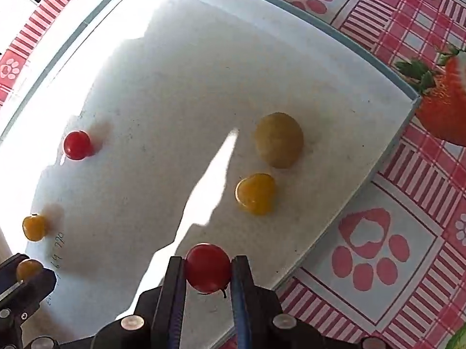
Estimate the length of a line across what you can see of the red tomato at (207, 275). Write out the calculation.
Physical size: about 2.2 cm
Opposite edges: (207, 243), (207, 294)
Size in pixels = 294 - 243 = 51 px
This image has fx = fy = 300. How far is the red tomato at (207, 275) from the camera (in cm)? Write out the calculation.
Distance = focal length * physical size / size in pixels = 300 * 2.2 / 51 = 12.9 cm
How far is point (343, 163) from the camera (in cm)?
15.1
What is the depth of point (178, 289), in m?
0.097
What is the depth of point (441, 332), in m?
0.120
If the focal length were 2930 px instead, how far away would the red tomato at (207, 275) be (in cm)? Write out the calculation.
Distance = focal length * physical size / size in pixels = 2930 * 2.2 / 51 = 126.4 cm
